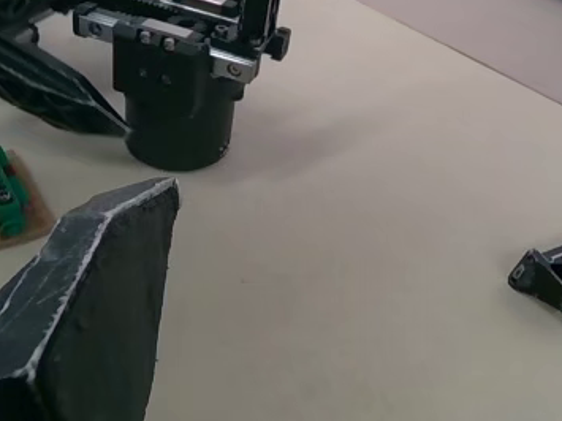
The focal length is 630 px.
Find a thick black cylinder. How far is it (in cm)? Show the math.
Position in the image: (167, 140)
Opposite edges: (127, 137), (231, 124)
Span in the image = √((231 − 127)² + (137 − 124)²) = 105 px
Actual span ≈ 4.5 cm
Distance from the camera = focal length × actual span ÷ span in the image = 630 × 4.5 ÷ 105 = 27.0 cm
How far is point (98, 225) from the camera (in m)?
0.075
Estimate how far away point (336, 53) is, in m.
0.403
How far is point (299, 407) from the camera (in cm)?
18.9
